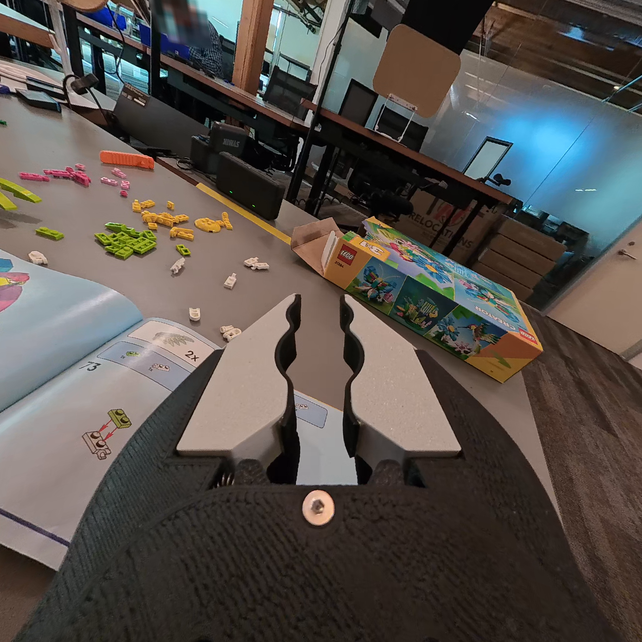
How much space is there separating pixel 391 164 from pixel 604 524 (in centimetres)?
193.3

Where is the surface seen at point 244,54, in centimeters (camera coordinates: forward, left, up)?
(233.5, 66.5, 230.9)

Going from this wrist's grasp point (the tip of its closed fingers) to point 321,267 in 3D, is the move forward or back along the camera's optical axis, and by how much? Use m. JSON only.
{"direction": "forward", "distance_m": 0.226}

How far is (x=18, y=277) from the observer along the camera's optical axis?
0.185 m

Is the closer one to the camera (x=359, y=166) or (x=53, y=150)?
(x=53, y=150)

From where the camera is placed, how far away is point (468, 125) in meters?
2.960

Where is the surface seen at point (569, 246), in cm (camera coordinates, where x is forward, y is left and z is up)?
(299.0, -276.0, 82.6)

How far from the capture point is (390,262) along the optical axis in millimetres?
329

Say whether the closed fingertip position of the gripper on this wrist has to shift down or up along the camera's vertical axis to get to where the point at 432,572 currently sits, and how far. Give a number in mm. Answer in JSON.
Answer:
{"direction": "down", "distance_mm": 53}

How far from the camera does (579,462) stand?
1.385 metres

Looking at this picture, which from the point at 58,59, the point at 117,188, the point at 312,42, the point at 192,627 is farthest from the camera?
the point at 312,42

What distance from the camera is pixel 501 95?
109.01 inches

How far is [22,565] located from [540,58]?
4247mm

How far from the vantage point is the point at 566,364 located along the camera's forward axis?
92.21 inches

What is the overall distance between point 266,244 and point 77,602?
373 millimetres

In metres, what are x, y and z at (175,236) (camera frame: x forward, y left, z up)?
(0.306, 0.166, 0.096)

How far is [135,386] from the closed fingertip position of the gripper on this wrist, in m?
0.118

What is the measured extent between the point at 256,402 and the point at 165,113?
740 millimetres

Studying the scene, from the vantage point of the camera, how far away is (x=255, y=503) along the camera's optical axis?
0.166ft

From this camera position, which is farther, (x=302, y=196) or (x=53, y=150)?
(x=302, y=196)

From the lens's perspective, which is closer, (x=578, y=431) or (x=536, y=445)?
(x=536, y=445)

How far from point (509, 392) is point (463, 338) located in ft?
0.275

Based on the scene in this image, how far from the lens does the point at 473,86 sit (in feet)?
9.285

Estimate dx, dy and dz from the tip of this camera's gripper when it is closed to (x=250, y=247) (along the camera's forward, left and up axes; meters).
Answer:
(0.205, 0.093, 0.084)

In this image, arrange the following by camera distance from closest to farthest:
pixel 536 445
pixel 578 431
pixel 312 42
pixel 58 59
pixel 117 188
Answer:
1. pixel 536 445
2. pixel 117 188
3. pixel 578 431
4. pixel 58 59
5. pixel 312 42

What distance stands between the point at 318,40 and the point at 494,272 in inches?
142.86

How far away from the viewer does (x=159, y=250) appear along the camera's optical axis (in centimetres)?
27.9
